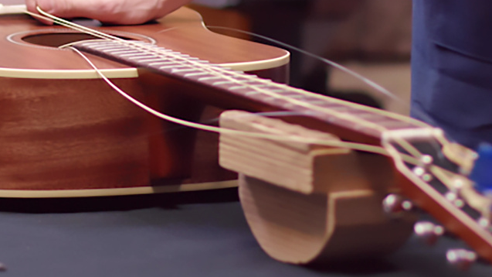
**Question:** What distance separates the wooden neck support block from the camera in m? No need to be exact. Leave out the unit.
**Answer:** 1.2

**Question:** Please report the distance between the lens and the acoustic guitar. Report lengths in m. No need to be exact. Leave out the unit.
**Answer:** 1.4

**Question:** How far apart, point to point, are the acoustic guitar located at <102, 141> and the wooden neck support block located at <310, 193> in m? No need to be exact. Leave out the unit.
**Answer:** 0.3

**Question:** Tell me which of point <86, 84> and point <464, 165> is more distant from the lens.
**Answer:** point <86, 84>

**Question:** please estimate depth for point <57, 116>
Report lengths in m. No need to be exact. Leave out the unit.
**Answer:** 1.4

